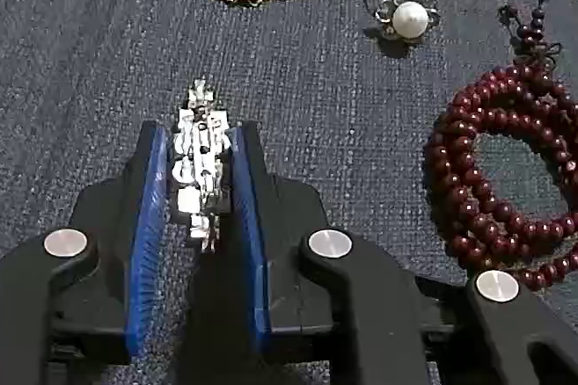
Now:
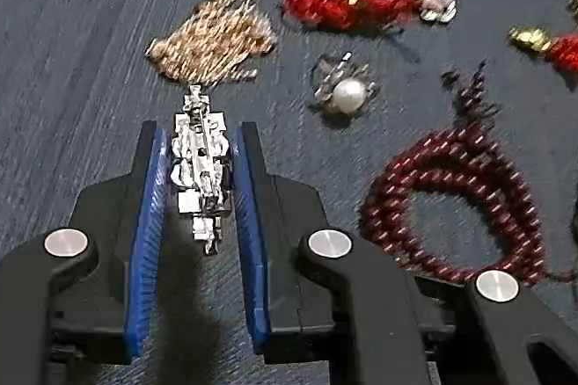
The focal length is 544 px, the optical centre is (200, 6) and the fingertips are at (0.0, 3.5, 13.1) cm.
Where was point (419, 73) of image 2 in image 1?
[473, 6]
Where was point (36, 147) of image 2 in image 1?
[51, 68]
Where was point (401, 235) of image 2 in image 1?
[473, 178]
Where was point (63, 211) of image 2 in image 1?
[82, 148]
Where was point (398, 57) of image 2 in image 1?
out of view
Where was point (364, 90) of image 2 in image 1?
[426, 15]
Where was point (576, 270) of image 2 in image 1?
out of view
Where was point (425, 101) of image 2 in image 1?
[482, 35]
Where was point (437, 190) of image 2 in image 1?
[502, 131]
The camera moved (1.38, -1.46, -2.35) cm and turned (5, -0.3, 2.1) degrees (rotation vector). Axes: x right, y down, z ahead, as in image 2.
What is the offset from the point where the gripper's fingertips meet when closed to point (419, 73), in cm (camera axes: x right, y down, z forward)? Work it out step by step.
In image 1: (473, 6)
Lens distortion: too large to triangulate
Depth: about 19.8 cm
Right of the camera: about 8.5 cm
Down from the camera: about 2.6 cm
From the fingertips = (right, down, depth) - fingertips = (8.5, 2.6, 19.8) - (0.0, 3.5, 13.1) = (8.5, -0.9, 6.7) cm
Between the fingers? no
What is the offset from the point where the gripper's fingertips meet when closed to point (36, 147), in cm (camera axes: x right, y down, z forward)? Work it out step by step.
In image 1: (51, 68)
Lens distortion: too large to triangulate
Depth: about 16.2 cm
Right of the camera: about -5.2 cm
Down from the camera: about 4.4 cm
From the fingertips = (right, down, depth) - fingertips = (-5.2, 4.4, 16.2) - (0.0, 3.5, 13.1) = (-5.2, 0.9, 3.1) cm
Between the fingers? no
